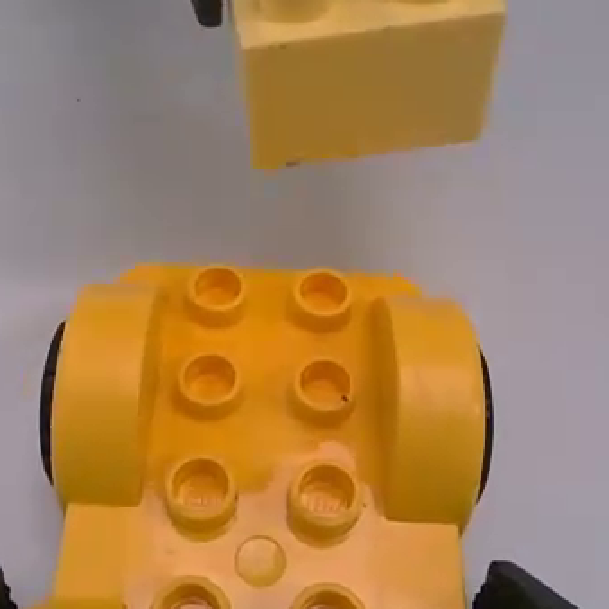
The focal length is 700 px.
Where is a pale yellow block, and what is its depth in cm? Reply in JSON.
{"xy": [370, 92], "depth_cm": 8.7}
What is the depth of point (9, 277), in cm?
13.8
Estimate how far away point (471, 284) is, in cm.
13.9
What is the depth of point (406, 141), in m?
0.09
